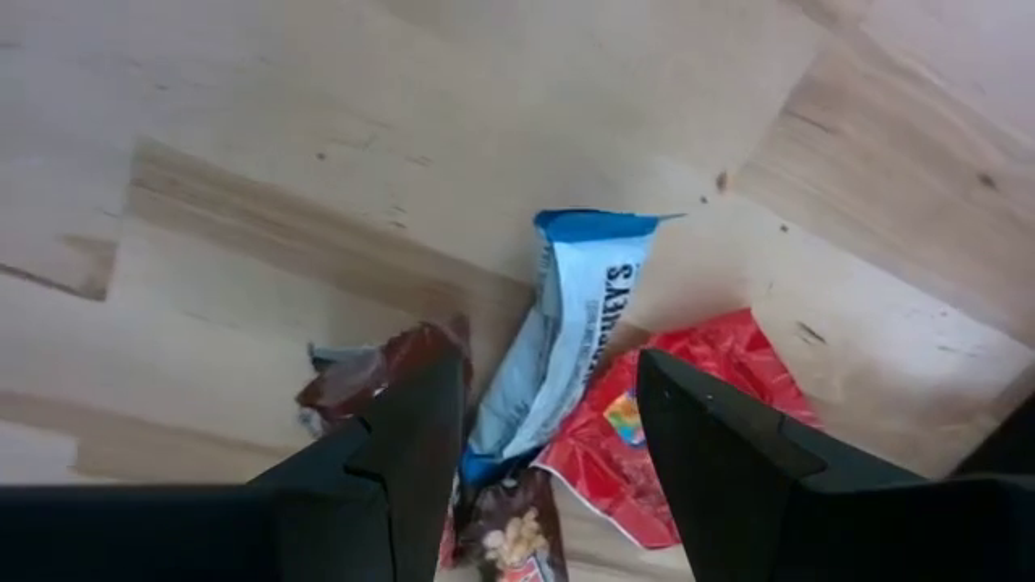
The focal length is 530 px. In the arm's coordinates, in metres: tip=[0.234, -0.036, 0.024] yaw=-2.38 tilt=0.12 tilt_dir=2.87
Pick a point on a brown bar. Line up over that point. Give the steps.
Brown bar: at (375, 372)
Where the gripper would land: (556, 337)
Error right in the image ≈ -0.042 m
Error up in the image ≈ -0.006 m
Image right, in the arm's axes = (cos(yaw), sin(yaw)) = (cos(-2.38), sin(-2.38)) = (-0.724, -0.690)
Image up, in the arm's axes = (-sin(yaw), cos(yaw)) = (0.690, -0.724)
Move = error right · image right + error up · image up = -0.042 · (-0.724, -0.690) + (-0.006) · (0.690, -0.724) = (0.026, 0.033) m
New position = tip + move = (0.234, -0.036) + (0.026, 0.033) = (0.260, -0.003) m
Distance to move = √(0.026² + 0.033²) = 0.042 m
Already lined up (within 0.02 m)? 0.042 ≥ 0.02, so no
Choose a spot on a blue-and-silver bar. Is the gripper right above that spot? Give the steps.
Blue-and-silver bar: at (574, 330)
Where the gripper would land: (556, 337)
Error right in the image ≈ 0.005 m
Error up in the image ≈ 0.002 m
Image right, in the arm's axes = (cos(yaw), sin(yaw)) = (cos(-2.38), sin(-2.38)) = (-0.724, -0.690)
Image up, in the arm's axes = (-sin(yaw), cos(yaw)) = (0.690, -0.724)
Move = error right · image right + error up · image up = 0.005 · (-0.724, -0.690) + 0.002 · (0.690, -0.724) = (-0.002, -0.005) m
New position = tip + move = (0.234, -0.036) + (-0.002, -0.005) = (0.232, -0.041) m
Distance to move = √((-0.002)² + (-0.005)²) = 0.005 m
Lined up (within 0.02 m)? 0.005 < 0.02, so yes
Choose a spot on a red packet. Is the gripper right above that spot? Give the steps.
Red packet: at (738, 351)
Where the gripper would land: (556, 337)
Error right in the image ≈ 0.057 m
Error up in the image ≈ -0.018 m
Image right, in the arm's axes = (cos(yaw), sin(yaw)) = (cos(-2.38), sin(-2.38)) = (-0.724, -0.690)
Image up, in the arm's axes = (-sin(yaw), cos(yaw)) = (0.690, -0.724)
Move = error right · image right + error up · image up = 0.057 · (-0.724, -0.690) + (-0.018) · (0.690, -0.724) = (-0.054, -0.026) m
New position = tip + move = (0.234, -0.036) + (-0.054, -0.026) = (0.180, -0.062) m
Distance to move = √((-0.054)² + (-0.026)²) = 0.060 m
Lined up (within 0.02 m)? 0.060 ≥ 0.02, so no
